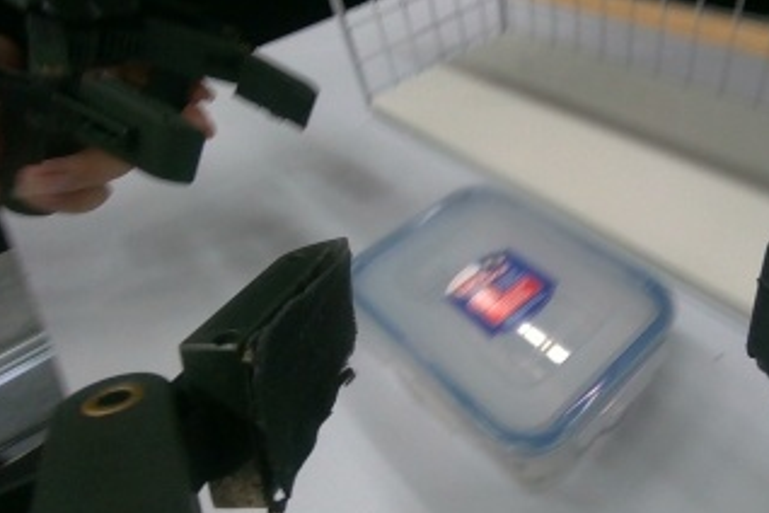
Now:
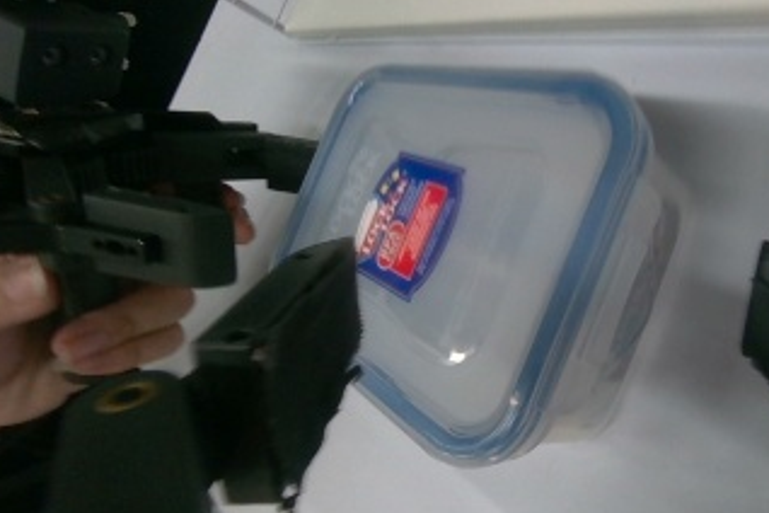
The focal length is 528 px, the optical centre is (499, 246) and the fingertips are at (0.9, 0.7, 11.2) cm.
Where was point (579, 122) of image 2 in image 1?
[638, 298]
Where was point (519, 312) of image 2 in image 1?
[575, 377]
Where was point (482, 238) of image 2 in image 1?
[559, 327]
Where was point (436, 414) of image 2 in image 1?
[490, 414]
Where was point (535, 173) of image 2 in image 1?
[604, 310]
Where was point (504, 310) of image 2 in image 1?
[564, 372]
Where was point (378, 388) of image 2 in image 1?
[448, 384]
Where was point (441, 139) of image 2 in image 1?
[541, 257]
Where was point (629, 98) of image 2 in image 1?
[675, 302]
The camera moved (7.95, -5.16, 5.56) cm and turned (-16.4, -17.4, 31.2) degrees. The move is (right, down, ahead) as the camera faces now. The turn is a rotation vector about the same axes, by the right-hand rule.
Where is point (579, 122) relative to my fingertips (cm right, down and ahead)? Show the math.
Match in image 1: (638, 298)
Lens distortion: small
Corrected for the turn = (638, 298) rotated by (16.4, 17.4, -31.2) degrees = (796, 5)
Disparity in x = 796 − 579 = 217 px
Pixels from centre = 796 − 499 = 297 px
Depth = (focal length × move right − pixels from centre × move ahead) ÷ disparity = (528 × 7.95 − 297 × 5.56) ÷ 217 = (4197.6 − 1651.32) ÷ 217 = 2546.28 ÷ 217 = 11.7 cm
Right of the camera = (x − centre x) × depth ÷ focal length = (579 − 499) × 11.7 ÷ 528 = 1.8 cm
Down from the camera = (y − centre y) × depth ÷ focal length = (122 − 246) × 11.7 ÷ 528 = -2.7 cm
Offset = (right, down, depth) − fingertips = (1.8, -2.7, 11.7) − (0.9, 0.7, 11.2) = (0.9, -3.4, 0.5) cm
If I closed now, would that point be between the fingertips? no
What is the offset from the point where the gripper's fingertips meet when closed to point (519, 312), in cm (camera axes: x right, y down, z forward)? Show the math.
Match in image 1: (575, 377)
Lens distortion: small
Corrected for the turn = (575, 377) rotated by (16.4, 17.4, -31.2) degrees = (764, 126)
Disparity in x = 764 − 519 = 245 px
Pixels from centre = 764 − 499 = 265 px
Depth = (focal length × move right − pixels from centre × move ahead) ÷ disparity = (528 × 7.95 − 265 × 5.56) ÷ 245 = (4197.6 − 1473.4) ÷ 245 = 2724.2 ÷ 245 = 11.1 cm
Right of the camera = (x − centre x) × depth ÷ focal length = (519 − 499) × 11.1 ÷ 528 = 0.4 cm
Down from the camera = (y − centre y) × depth ÷ focal length = (312 − 246) × 11.1 ÷ 528 = 1.4 cm
Offset = (right, down, depth) − fingertips = (0.4, 1.4, 11.1) − (0.9, 0.7, 11.2) = (-0.5, 0.7, -0.1) cm
If I closed now, would that point be between the fingertips? yes
